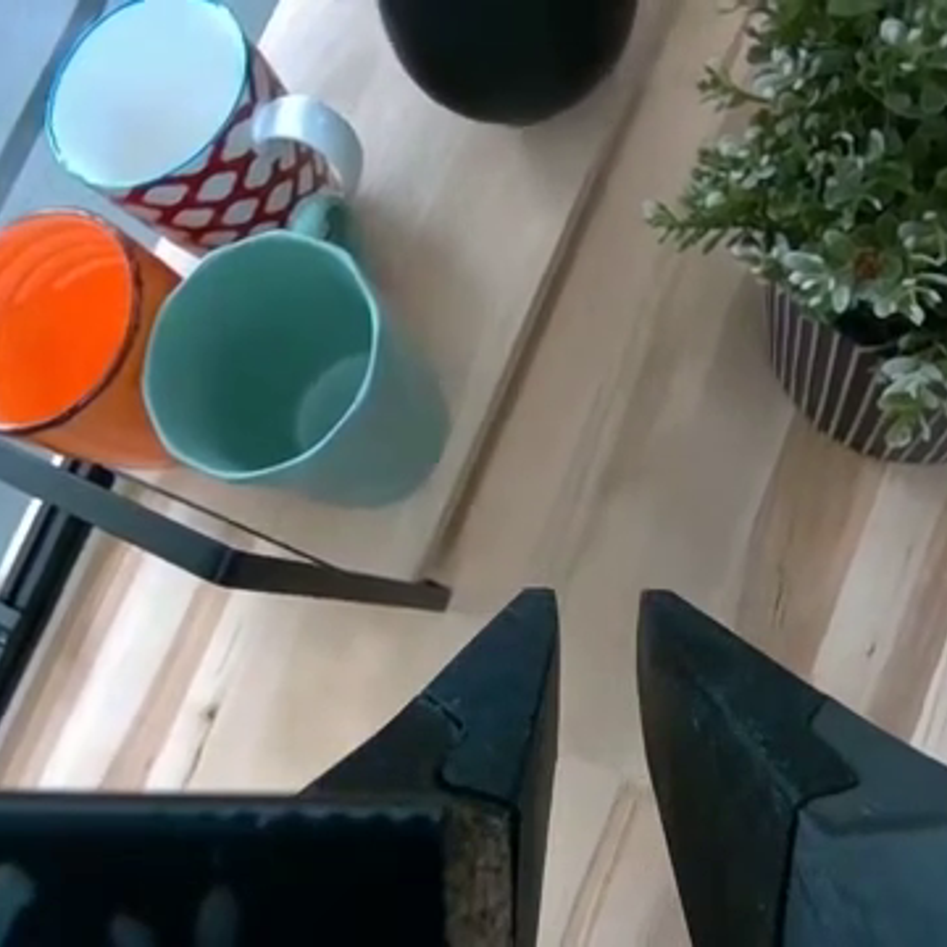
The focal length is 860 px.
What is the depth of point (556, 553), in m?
0.39
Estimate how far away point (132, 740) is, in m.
0.42
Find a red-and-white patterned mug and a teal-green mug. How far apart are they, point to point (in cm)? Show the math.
Red-and-white patterned mug: at (174, 127), depth ≈ 30.4 cm
Teal-green mug: at (293, 395), depth ≈ 36.5 cm
Gap across the image ≈ 9.4 cm
Depth gap = 36.5 - 30.4 = 6.1 cm
Total distance = √(gap across the image² + depth gap²) = √(9.4² + 6.1²) = 11.2 cm
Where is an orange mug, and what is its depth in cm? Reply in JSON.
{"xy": [59, 290], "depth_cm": 32.2}
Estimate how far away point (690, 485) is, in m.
0.38
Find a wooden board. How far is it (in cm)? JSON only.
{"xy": [474, 188], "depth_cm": 39.4}
